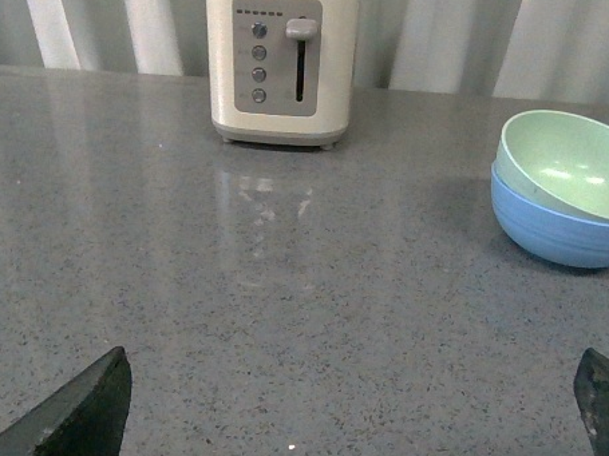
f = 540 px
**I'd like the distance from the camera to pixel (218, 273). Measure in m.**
Pixel (218, 273) sits about 0.377 m away.

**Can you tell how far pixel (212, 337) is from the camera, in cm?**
31.7 cm from the camera.

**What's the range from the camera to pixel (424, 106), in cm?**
Depth: 75.8 cm.

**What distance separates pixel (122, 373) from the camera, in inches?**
The depth is 3.7 in.

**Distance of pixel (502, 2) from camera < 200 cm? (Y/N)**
Y.

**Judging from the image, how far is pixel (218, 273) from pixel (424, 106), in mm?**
Close to 488 mm.

